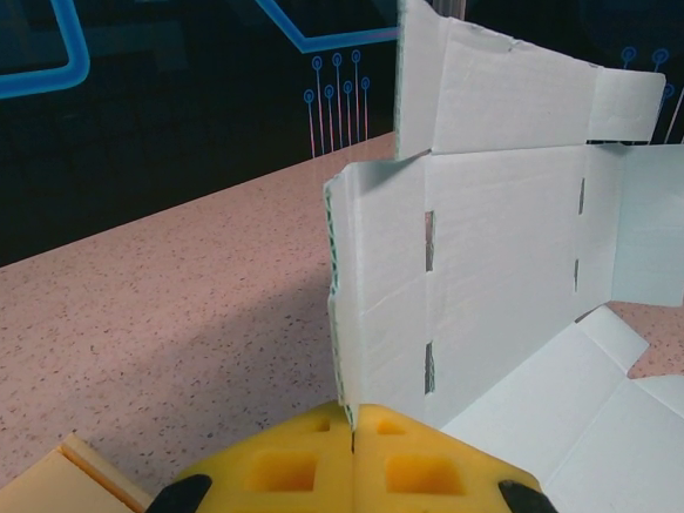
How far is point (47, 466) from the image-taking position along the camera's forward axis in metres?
0.196

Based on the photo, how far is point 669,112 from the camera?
0.574m

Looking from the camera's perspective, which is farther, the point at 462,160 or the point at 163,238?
the point at 163,238

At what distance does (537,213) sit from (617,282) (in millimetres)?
128

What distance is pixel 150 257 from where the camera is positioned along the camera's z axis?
42.9cm

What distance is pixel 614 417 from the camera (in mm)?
230

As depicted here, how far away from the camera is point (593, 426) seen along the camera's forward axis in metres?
0.223

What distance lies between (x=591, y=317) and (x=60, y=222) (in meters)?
0.465

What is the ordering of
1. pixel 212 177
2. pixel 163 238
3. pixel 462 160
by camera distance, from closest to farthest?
pixel 462 160 → pixel 163 238 → pixel 212 177

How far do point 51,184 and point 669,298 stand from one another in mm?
507

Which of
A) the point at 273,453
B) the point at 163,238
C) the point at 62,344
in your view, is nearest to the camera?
the point at 273,453

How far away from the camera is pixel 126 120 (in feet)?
1.502

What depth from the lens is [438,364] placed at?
0.160 m

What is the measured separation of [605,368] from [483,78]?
0.620 ft

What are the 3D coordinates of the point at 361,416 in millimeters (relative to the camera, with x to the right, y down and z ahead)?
(4, 29, 83)

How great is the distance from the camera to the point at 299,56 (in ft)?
1.899

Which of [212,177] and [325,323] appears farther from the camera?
[212,177]

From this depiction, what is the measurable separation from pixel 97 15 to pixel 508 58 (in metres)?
0.405

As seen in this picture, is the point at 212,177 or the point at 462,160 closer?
the point at 462,160

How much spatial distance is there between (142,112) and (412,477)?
485 millimetres

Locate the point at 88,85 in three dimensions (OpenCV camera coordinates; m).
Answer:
(-0.235, -0.159, 0.425)

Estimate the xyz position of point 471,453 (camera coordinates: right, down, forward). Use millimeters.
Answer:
(20, 31, 70)

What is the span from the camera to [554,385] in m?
0.226
